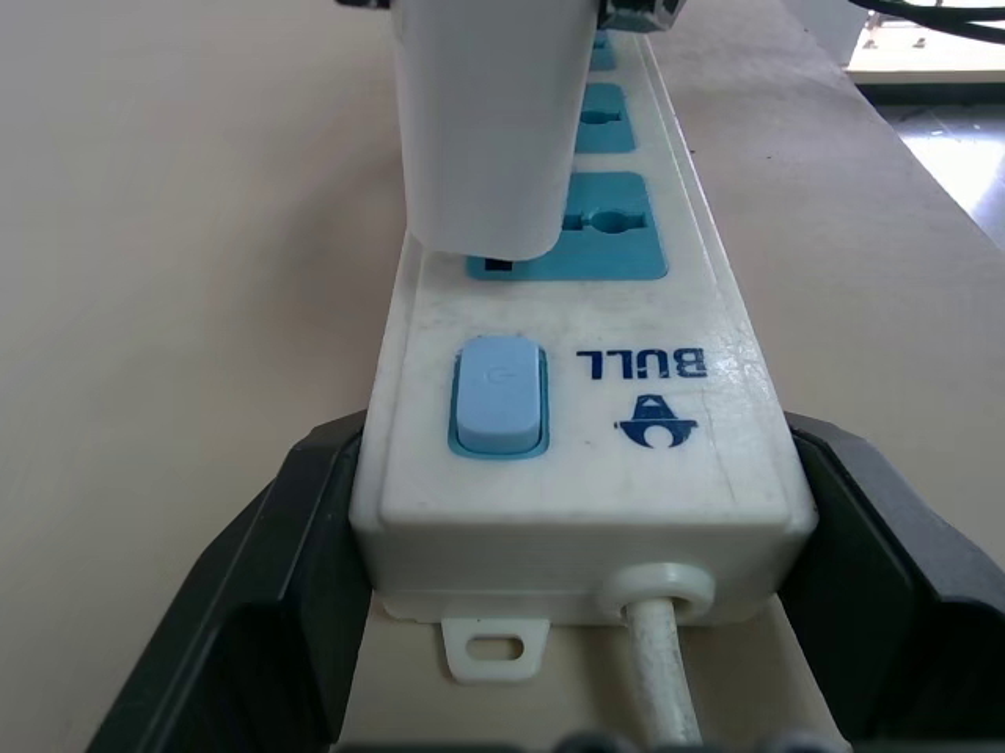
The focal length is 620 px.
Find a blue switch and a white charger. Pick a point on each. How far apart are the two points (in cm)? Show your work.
Blue switch: at (498, 392), depth ≈ 8.2 cm
White charger: at (479, 126), depth ≈ 7.6 cm
Gap in the image plane ≈ 3.3 cm
Depth gap = 8.2 - 7.6 = 0.6 cm
Distance = √(gap in the image plane² + depth gap²) = √(3.3² + 0.6²) = 3.4 cm
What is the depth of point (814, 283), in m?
0.15
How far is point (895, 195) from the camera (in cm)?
17.7
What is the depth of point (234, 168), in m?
0.19
